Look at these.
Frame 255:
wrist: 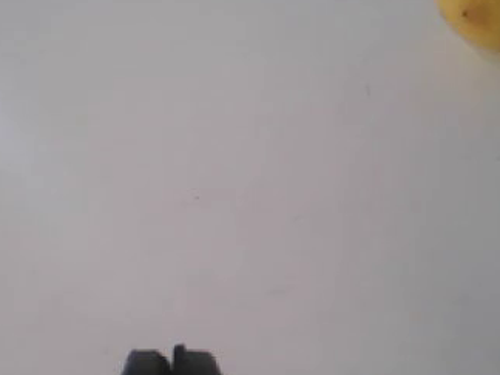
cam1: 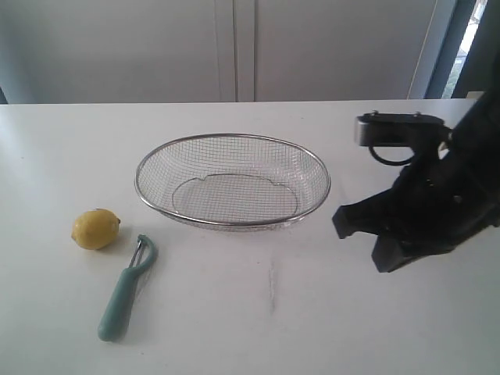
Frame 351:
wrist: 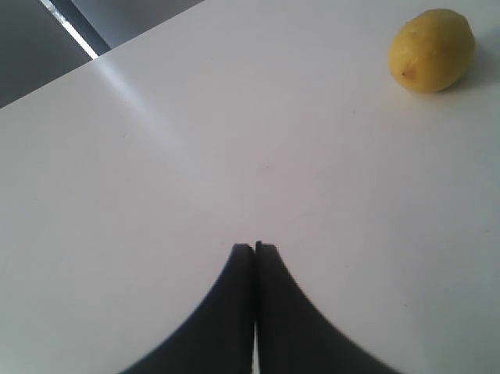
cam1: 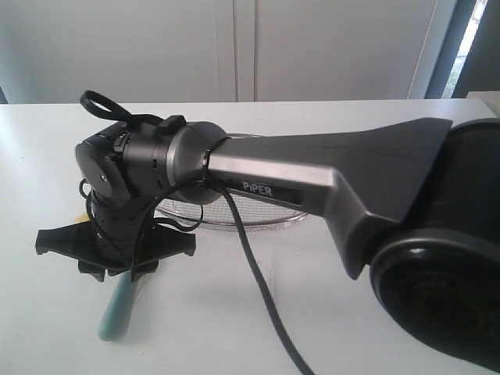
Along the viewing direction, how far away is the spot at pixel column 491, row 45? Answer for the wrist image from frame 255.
307 mm
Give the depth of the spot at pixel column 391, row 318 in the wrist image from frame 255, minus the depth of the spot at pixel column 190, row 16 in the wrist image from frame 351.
-421 mm
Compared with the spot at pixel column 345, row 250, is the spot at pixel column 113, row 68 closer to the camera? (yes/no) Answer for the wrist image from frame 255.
no
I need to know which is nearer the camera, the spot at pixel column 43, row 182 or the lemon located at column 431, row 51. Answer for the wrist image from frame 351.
the lemon located at column 431, row 51
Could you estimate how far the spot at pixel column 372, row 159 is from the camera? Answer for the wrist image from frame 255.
308 mm
